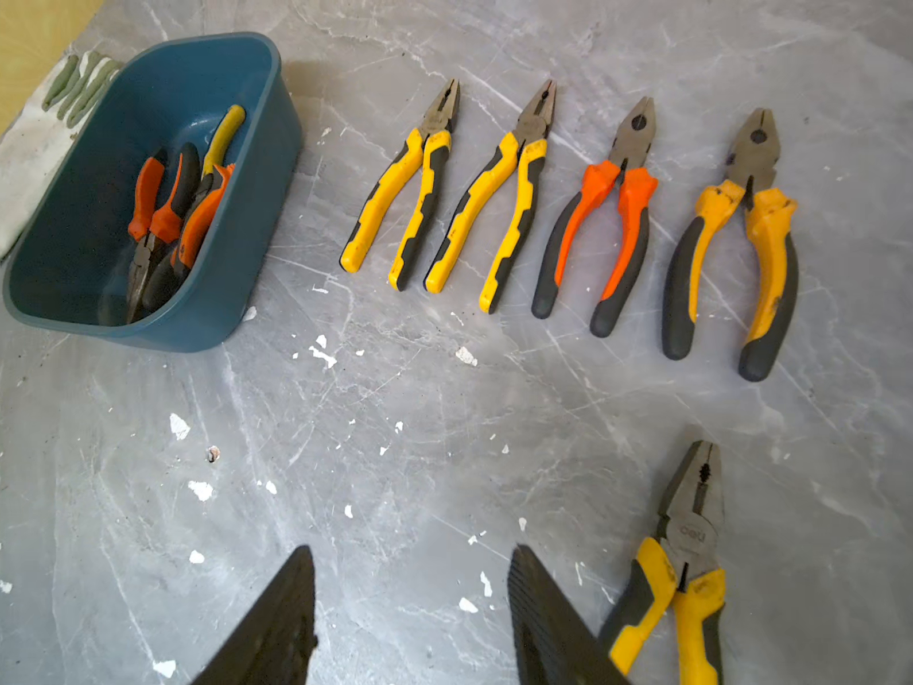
Operator: camera to the dark teal storage box at [167, 101] distance pls
(Unit: inches) Answer in JSON.
Robot: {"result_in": 13.5}
Operator: how far is the hand from the pliers at [756, 149] at the finger tips
(Unit: inches) Answer in JSON.
Robot: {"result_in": 11.9}
Operator: to point at the dark teal storage box at [167, 101] how must the gripper move in left right and up down
(Unit: inches) Answer in JSON. Positive means right and up.
Robot: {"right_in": -8.4, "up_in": 4.6}
